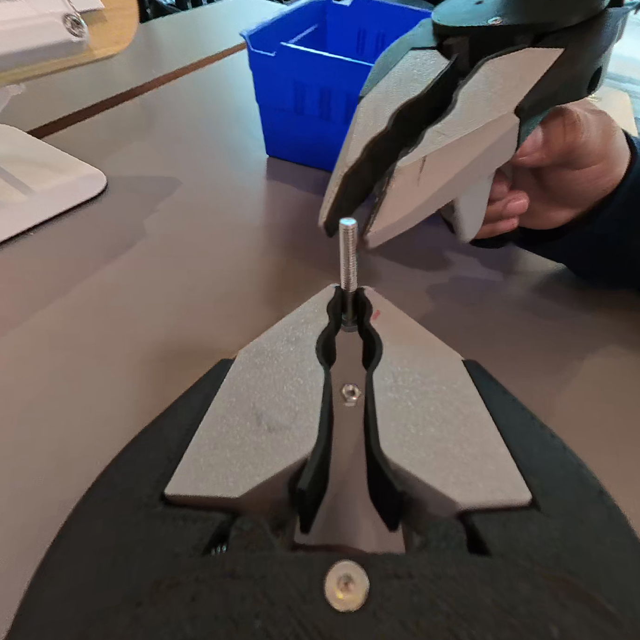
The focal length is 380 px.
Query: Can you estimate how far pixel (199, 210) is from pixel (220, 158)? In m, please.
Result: 0.088 m
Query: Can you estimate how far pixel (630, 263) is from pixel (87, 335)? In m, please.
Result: 0.367 m
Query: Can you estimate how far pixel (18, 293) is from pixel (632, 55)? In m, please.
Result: 5.395 m
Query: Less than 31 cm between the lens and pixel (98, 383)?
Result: yes
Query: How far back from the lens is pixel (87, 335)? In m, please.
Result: 0.241 m
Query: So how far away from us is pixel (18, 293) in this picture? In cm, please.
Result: 26.0 cm
